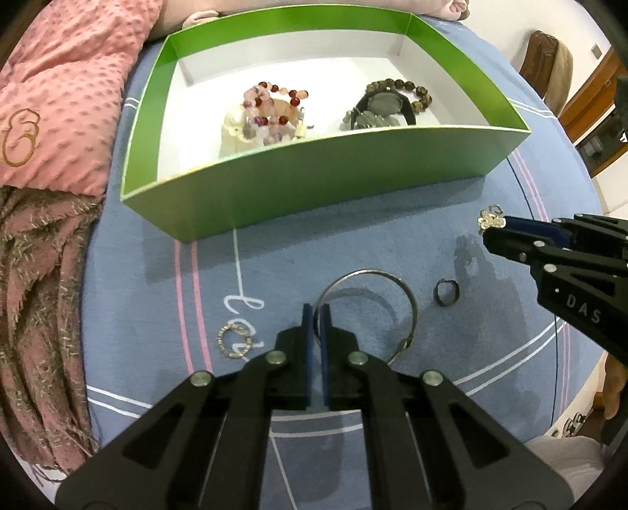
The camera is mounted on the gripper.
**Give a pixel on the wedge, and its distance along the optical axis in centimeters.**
This photo doesn't show any wedge.

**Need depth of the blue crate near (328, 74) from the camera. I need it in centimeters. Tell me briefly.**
I don't see the blue crate anywhere in the frame.

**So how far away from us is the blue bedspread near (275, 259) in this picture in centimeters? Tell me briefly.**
15.3 cm, roughly.

